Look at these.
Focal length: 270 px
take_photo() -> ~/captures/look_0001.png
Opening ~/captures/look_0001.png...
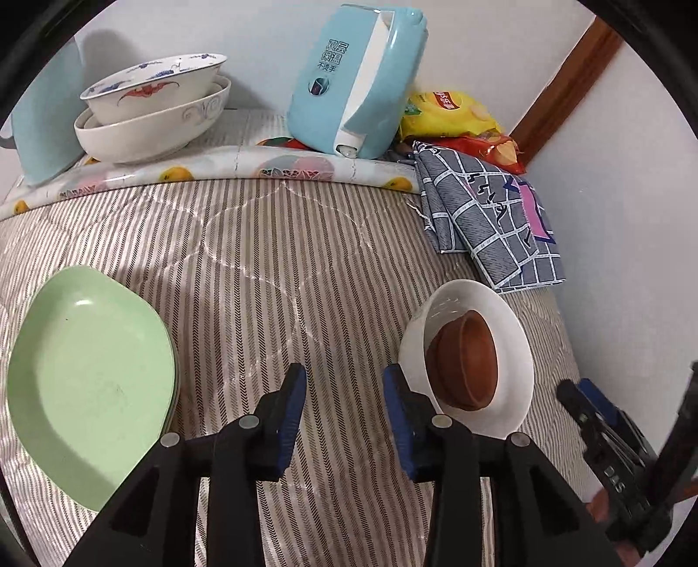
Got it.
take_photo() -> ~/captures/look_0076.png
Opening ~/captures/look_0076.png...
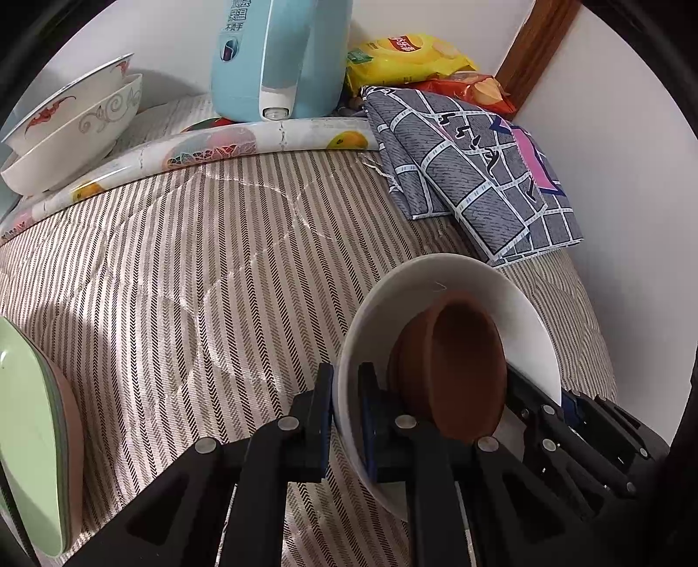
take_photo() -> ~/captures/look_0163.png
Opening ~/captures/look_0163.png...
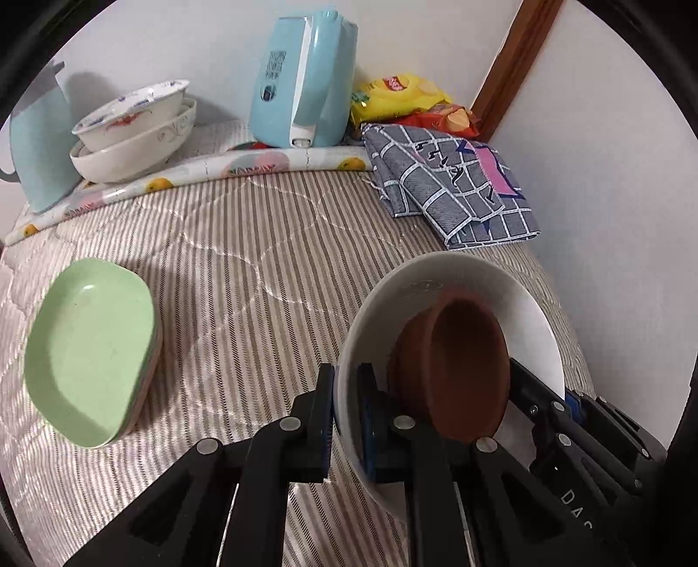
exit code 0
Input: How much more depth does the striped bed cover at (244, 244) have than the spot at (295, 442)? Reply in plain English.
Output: The striped bed cover at (244, 244) is farther from the camera than the spot at (295, 442) by 16.8 centimetres.
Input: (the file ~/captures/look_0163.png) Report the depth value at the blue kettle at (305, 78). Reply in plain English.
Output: The depth of the blue kettle at (305, 78) is 19.5 centimetres.
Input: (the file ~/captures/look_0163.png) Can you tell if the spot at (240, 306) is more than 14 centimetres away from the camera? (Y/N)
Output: Y
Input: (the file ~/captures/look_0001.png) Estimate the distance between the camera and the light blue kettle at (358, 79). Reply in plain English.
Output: The distance between the lens and the light blue kettle at (358, 79) is 19.9 centimetres.
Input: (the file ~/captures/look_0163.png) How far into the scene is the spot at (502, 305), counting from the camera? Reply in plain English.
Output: The spot at (502, 305) sits 12.8 centimetres from the camera.
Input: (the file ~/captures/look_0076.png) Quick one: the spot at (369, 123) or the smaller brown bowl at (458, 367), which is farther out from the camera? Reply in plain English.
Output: Given the smaller brown bowl at (458, 367) and the spot at (369, 123), the farther one from the lens is the spot at (369, 123).
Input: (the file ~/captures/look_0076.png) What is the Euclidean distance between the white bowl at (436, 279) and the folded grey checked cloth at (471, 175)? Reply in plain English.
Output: The Euclidean distance from the white bowl at (436, 279) to the folded grey checked cloth at (471, 175) measures 9.8 centimetres.
